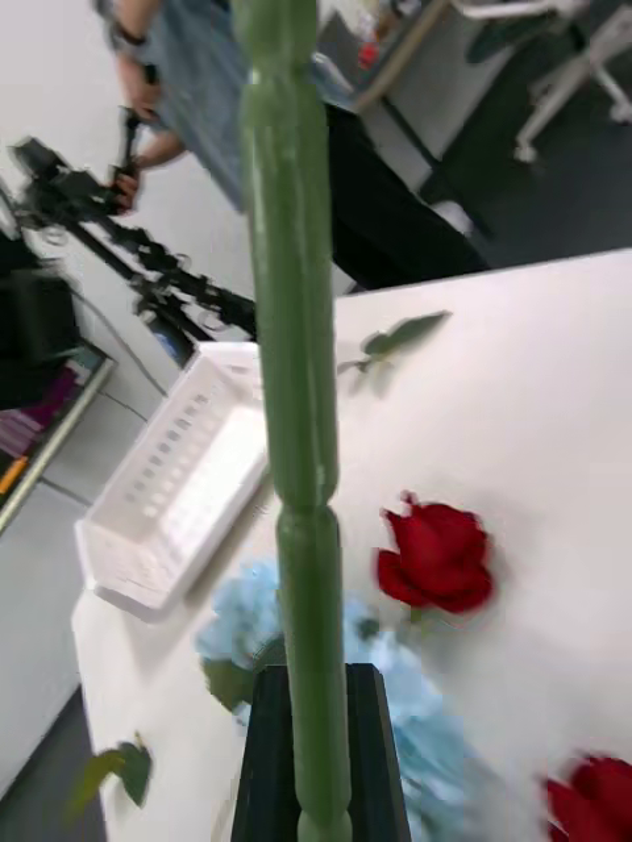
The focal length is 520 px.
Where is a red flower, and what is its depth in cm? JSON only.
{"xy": [437, 554], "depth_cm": 34.8}
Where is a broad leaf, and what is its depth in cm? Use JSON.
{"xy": [134, 772], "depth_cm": 53.1}
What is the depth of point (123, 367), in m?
2.262
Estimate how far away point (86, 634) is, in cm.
85.9
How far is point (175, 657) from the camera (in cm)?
61.5
